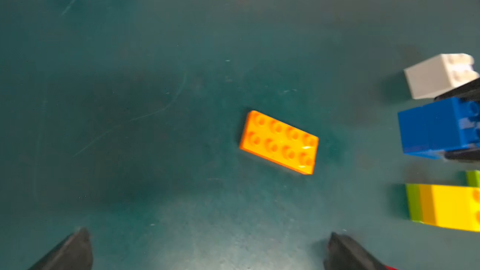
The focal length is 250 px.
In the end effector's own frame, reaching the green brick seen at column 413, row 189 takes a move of 18.4 cm right, 7.5 cm down and 10.9 cm forward.
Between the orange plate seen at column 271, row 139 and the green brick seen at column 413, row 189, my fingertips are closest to the orange plate.
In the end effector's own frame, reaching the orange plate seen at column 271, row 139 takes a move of 5.1 cm right, 2.7 cm down and 11.3 cm forward.
